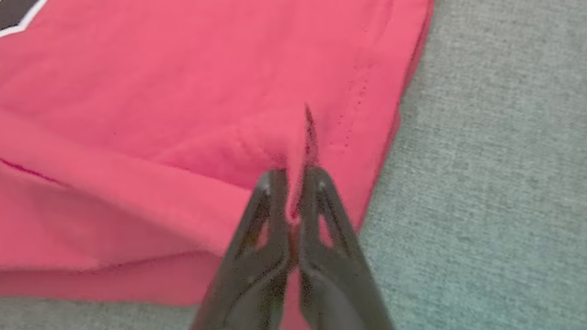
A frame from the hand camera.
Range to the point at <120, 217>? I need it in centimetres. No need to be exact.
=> 14 centimetres.
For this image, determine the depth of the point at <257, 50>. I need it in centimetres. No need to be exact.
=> 17 centimetres.
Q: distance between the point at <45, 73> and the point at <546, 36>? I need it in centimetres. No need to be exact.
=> 17 centimetres.
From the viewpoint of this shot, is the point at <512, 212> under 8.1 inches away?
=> Yes.
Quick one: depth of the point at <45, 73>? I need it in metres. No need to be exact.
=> 0.17 metres.
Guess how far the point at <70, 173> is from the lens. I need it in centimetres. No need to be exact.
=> 13 centimetres.
